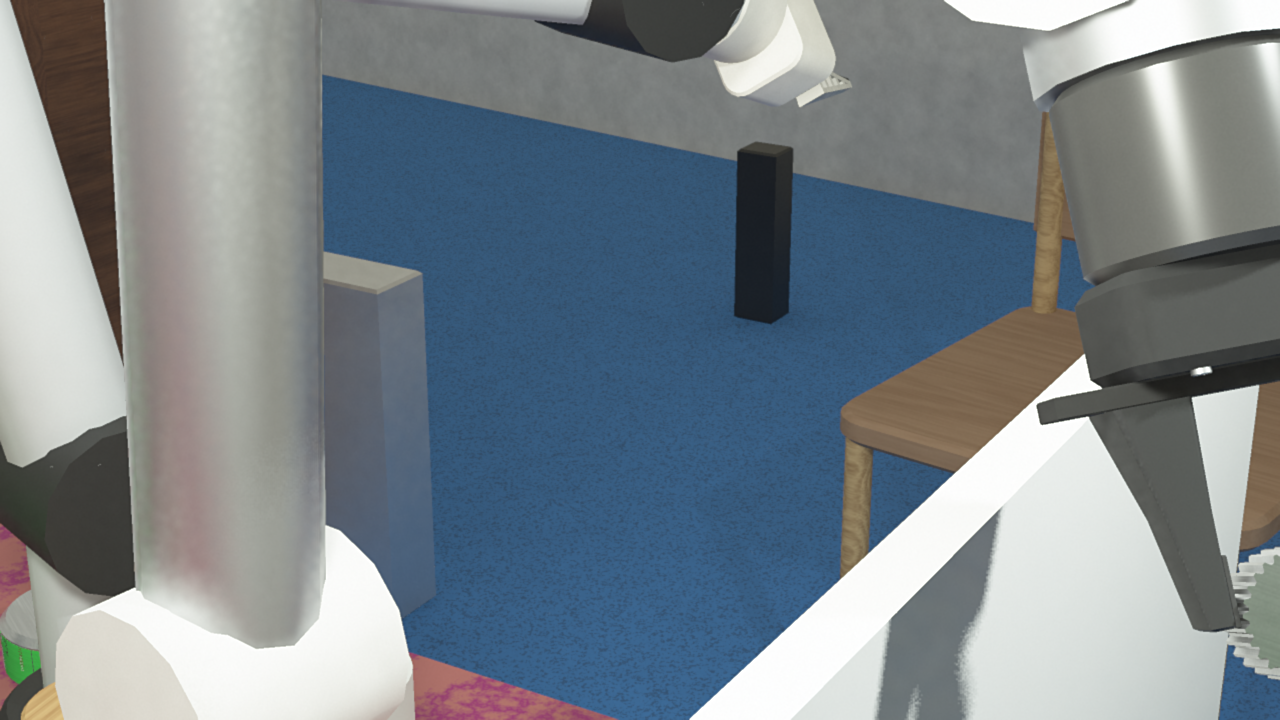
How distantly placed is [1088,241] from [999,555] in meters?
0.12

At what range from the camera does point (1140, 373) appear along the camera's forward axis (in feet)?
1.57

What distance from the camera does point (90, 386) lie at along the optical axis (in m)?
0.94

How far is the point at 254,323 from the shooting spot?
0.71 metres

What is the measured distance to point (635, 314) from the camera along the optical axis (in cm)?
355.9

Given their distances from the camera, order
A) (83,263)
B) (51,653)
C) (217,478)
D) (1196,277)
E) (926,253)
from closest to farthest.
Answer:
(1196,277)
(217,478)
(83,263)
(51,653)
(926,253)

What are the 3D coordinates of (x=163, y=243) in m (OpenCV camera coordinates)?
(-0.167, -0.041, 0.693)

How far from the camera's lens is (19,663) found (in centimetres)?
109.9

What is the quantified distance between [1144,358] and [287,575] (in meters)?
0.39

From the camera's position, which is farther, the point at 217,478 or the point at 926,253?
the point at 926,253

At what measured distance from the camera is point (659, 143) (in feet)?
15.24

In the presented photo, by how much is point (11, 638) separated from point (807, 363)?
2.33 m

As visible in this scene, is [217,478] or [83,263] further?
[83,263]

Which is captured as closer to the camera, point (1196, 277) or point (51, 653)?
point (1196, 277)

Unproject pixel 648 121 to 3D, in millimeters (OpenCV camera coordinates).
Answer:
(20, -561, 4646)

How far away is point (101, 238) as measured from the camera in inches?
88.94

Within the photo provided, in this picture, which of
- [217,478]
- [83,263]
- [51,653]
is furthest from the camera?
[51,653]

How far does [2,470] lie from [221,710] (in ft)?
0.93

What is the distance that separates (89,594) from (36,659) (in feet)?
0.45

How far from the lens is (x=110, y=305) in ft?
7.52

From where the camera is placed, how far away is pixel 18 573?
1.24 metres

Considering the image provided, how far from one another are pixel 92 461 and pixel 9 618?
223mm

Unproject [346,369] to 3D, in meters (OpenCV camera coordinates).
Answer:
(-0.355, 0.012, 2.392)
